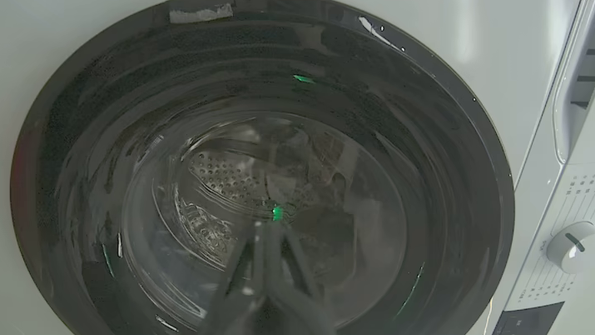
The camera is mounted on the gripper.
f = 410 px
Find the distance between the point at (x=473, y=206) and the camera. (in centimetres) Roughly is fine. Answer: The point at (x=473, y=206) appears at a camera distance of 40 cm.
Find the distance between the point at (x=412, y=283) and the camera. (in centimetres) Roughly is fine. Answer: The point at (x=412, y=283) appears at a camera distance of 45 cm.
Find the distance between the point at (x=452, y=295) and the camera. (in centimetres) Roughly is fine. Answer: The point at (x=452, y=295) appears at a camera distance of 45 cm.
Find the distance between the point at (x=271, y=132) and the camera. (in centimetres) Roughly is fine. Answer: The point at (x=271, y=132) appears at a camera distance of 43 cm.
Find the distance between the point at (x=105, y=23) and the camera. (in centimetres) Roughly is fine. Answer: The point at (x=105, y=23) appears at a camera distance of 36 cm.
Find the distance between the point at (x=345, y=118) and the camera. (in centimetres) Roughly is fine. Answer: The point at (x=345, y=118) appears at a camera distance of 38 cm.
